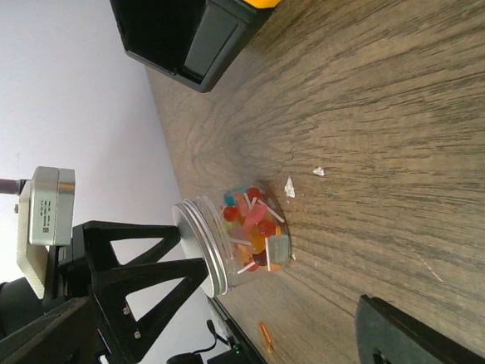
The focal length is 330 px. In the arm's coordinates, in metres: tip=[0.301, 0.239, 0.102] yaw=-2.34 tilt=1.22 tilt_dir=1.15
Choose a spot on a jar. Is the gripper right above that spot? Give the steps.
Jar: pixel (233, 228)
Spot straight below the gripper: (455, 232)
Offset right in the image ≈ -0.109 m
Offset up in the image ≈ -0.099 m
Image right, in the arm's axes = (cos(yaw), sin(yaw)) = (cos(-2.34), sin(-2.34)) = (-0.696, -0.718)
Image up, in the arm's axes = (-sin(yaw), cos(yaw)) = (0.718, -0.696)
Move = offset right · image right + offset up · image up = -0.109 · (-0.696, -0.718) + (-0.099) · (0.718, -0.696) = (0.005, 0.147) m
New position = tip + move = (0.301, 0.239) + (0.005, 0.147) = (0.306, 0.386) m
Length of the move = √(0.005² + 0.147²) = 0.147 m
Lined up (within 0.02 m)? 0.147 ≥ 0.02, so no
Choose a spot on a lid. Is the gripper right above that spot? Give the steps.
Lid: pixel (198, 243)
Spot straight below the gripper: (455, 232)
Offset right in the image ≈ -0.106 m
Offset up in the image ≈ -0.100 m
Image right, in the arm's axes = (cos(yaw), sin(yaw)) = (cos(-2.34), sin(-2.34)) = (-0.696, -0.718)
Image up, in the arm's axes = (-sin(yaw), cos(yaw)) = (0.718, -0.696)
Move = offset right · image right + offset up · image up = -0.106 · (-0.696, -0.718) + (-0.100) · (0.718, -0.696) = (0.002, 0.146) m
New position = tip + move = (0.301, 0.239) + (0.002, 0.146) = (0.303, 0.385) m
Length of the move = √(0.002² + 0.146²) = 0.146 m
Lined up (within 0.02 m)? 0.146 ≥ 0.02, so no
